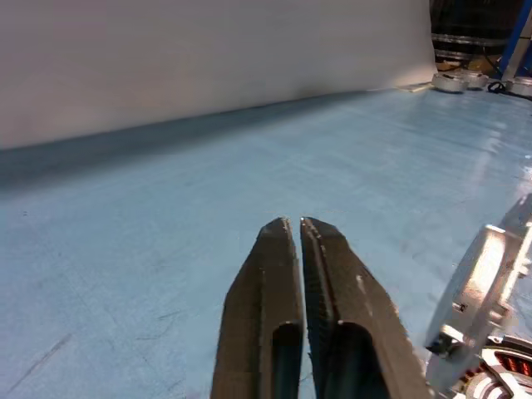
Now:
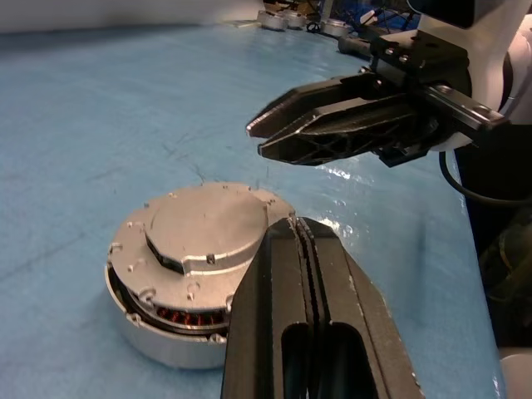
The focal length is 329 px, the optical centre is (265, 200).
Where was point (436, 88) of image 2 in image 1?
out of view
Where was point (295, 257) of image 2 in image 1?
on the gripper
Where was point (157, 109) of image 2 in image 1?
[371, 190]
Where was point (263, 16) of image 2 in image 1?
[440, 79]
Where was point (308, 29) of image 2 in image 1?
[490, 89]
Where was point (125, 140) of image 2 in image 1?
[355, 227]
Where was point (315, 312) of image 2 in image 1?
on the gripper
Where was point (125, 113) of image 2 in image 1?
[343, 194]
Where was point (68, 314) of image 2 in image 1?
out of view
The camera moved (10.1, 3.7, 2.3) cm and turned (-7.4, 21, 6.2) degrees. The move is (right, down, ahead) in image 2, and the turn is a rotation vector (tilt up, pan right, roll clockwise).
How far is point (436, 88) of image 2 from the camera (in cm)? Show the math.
In image 1: out of view, so can't triangulate
Estimated depth ≈ 14.0 cm
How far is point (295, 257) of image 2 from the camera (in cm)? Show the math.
In image 1: it moves with the camera, so can't triangulate
Estimated depth ≈ 7.5 cm
